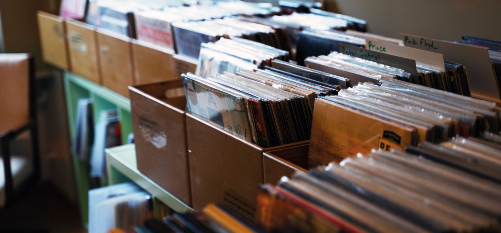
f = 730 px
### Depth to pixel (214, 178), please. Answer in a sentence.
It's 1.70 m away.

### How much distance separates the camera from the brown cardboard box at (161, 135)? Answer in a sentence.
It's roughly 1.85 m from the lens.

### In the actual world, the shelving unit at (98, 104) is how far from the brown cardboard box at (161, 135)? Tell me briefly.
About 0.95 m.

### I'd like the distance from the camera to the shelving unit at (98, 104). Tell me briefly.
Around 2.73 m.

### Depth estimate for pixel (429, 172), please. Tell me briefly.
Roughly 1.23 m from the viewpoint.

